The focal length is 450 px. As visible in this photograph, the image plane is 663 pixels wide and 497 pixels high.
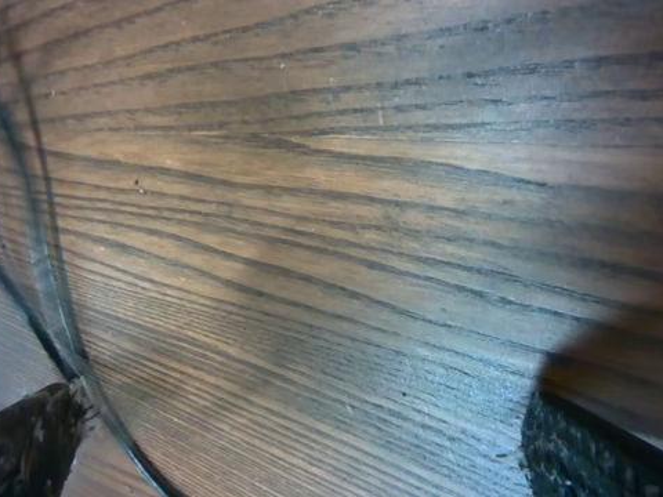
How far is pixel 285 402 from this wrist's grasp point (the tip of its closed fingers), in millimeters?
53

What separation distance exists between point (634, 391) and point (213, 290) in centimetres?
11.1

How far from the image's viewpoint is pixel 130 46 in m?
0.12

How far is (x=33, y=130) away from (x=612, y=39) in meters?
0.18

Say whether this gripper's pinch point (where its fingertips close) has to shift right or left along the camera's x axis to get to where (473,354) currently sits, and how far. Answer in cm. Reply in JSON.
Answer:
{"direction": "right", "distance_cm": 3.8}

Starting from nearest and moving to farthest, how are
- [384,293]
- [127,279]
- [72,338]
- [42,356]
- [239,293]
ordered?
[384,293]
[239,293]
[127,279]
[72,338]
[42,356]

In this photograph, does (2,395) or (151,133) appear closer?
(151,133)

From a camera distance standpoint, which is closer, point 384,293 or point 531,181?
point 531,181

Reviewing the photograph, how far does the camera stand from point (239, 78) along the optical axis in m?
0.11

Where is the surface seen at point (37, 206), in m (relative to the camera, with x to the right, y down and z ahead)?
(-0.119, -0.017, 0.175)

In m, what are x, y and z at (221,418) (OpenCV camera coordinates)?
(-0.041, 0.064, 0.165)

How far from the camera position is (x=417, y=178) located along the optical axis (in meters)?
0.10

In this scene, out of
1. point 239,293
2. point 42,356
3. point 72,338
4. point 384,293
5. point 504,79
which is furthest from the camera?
point 42,356

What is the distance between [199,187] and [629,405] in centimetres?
11.5

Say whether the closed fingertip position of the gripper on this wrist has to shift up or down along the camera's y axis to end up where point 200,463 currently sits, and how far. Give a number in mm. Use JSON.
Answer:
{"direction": "down", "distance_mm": 56}

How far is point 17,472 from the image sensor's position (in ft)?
0.23

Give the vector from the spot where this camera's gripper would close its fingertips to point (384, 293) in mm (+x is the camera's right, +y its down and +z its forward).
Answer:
(18, -23, 16)

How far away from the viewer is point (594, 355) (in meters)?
0.09

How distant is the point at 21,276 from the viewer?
206mm

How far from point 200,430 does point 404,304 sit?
0.11 metres

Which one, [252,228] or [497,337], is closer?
[497,337]

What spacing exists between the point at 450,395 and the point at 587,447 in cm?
3.8

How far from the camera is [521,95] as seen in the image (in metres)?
0.08

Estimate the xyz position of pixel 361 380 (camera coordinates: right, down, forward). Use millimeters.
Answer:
(8, 37, 125)

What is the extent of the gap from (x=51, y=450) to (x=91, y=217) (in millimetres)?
100

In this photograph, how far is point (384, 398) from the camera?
0.12m

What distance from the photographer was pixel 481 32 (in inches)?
3.19
